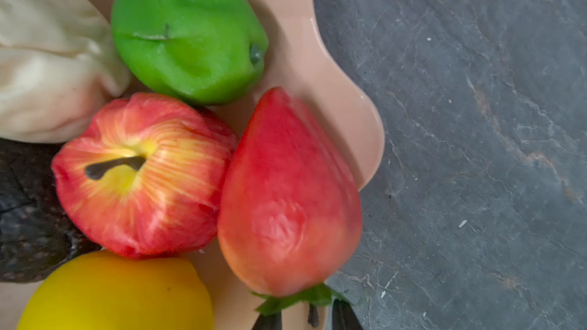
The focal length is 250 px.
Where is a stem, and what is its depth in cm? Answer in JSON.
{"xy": [95, 170], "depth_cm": 8.7}
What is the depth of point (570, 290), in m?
0.258
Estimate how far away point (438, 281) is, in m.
0.216
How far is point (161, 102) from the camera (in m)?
0.091
